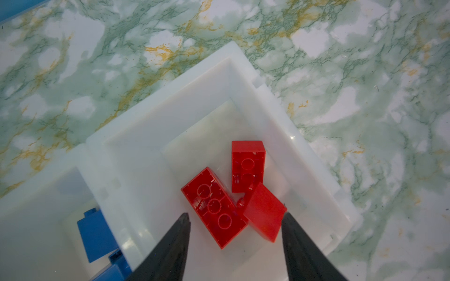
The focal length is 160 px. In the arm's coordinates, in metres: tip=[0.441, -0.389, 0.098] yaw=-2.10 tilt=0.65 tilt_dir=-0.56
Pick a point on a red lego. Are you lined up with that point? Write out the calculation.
Red lego: pixel (208, 198)
Where the gripper would land, going straight down: (231, 199)
Error right in the picture ≈ -0.022 m
Error up in the picture ≈ 0.001 m
Picture right, in the arm's axes = (cos(yaw), sin(yaw)) = (cos(-2.10), sin(-2.10)) = (-0.505, -0.863)
Picture up, in the arm's axes = (-sin(yaw), cos(yaw)) = (0.863, -0.505)
Move = error right * picture right + error up * picture up = -0.022 * (-0.505, -0.863) + 0.001 * (0.863, -0.505) = (0.012, 0.018) m
New position = tip + move = (0.441, -0.389) + (0.012, 0.018) = (0.453, -0.371) m
Distance to move = sqrt(0.012^2 + 0.018^2) = 0.022 m
Lined up (within 0.02 m)? 0.022 >= 0.02, so no
